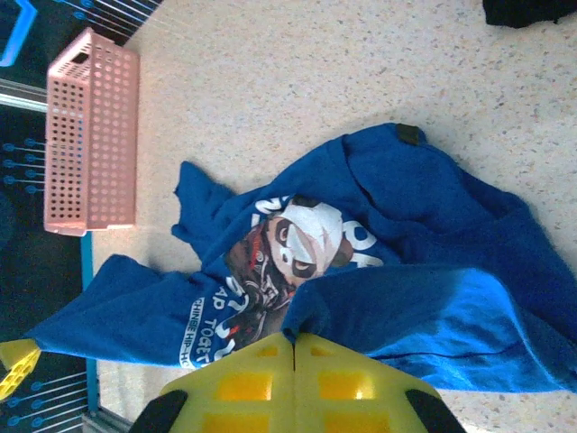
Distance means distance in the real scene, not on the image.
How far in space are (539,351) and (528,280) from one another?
0.151 ft

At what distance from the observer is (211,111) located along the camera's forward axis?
47.5cm

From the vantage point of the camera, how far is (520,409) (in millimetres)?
233

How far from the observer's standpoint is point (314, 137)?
35.5 centimetres

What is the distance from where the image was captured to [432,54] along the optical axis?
0.907 feet

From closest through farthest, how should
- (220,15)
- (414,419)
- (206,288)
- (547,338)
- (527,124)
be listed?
1. (414,419)
2. (547,338)
3. (527,124)
4. (206,288)
5. (220,15)

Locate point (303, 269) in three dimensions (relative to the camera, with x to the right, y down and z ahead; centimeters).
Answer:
(1.2, 4.3, 30.9)

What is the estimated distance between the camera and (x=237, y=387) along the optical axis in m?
0.07

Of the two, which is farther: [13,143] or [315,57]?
[13,143]

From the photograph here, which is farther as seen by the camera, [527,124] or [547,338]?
[527,124]

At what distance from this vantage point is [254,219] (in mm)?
364

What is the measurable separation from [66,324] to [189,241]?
0.17 m

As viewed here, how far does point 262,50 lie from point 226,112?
0.09 metres

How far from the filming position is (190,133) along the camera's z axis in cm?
50.8

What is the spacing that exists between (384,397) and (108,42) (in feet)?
2.27

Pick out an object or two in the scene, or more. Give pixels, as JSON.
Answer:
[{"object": "blue shirt", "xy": [433, 298]}]

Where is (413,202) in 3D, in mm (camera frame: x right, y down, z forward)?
(94, -13, 270)

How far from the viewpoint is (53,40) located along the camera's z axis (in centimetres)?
64.1
